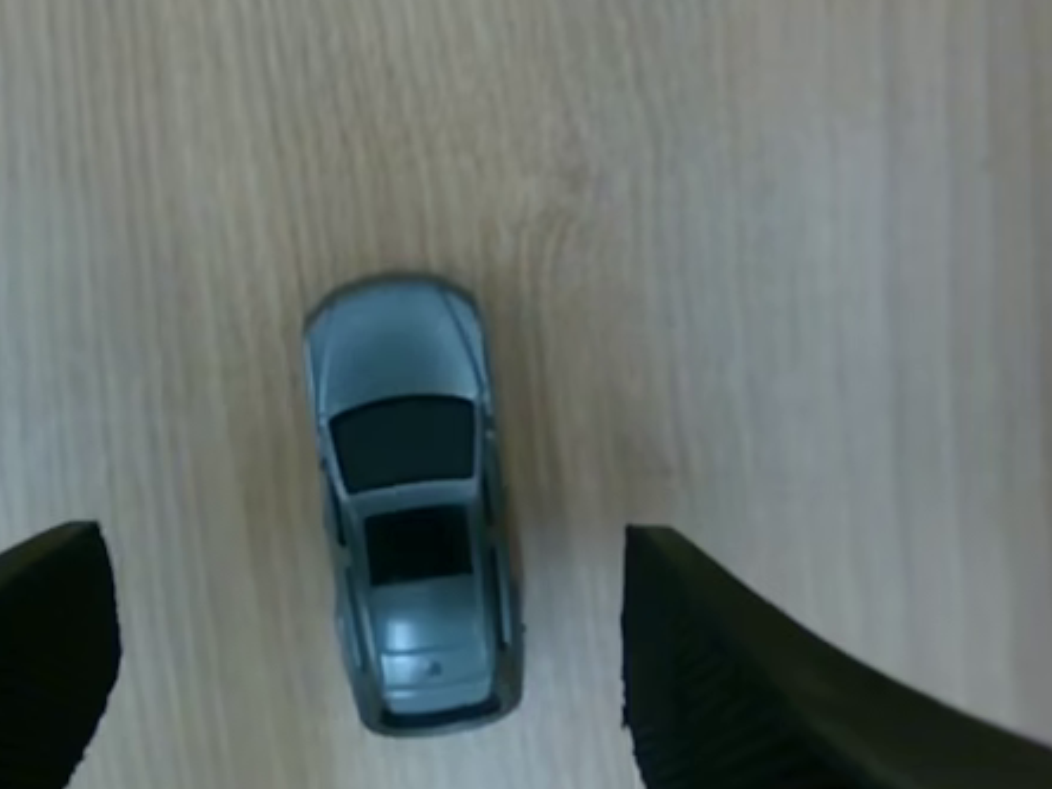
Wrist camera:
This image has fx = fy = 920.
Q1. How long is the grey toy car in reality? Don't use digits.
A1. Six centimetres.

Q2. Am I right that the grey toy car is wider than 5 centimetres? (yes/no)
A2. No.

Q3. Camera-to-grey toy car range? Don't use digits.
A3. Thirteen centimetres.

